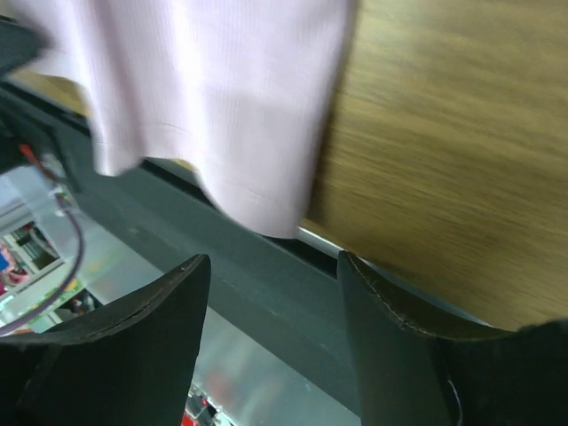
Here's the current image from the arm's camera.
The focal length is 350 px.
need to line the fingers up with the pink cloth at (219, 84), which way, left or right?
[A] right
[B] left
B
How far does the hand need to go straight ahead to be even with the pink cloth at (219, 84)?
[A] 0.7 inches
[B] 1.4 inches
B
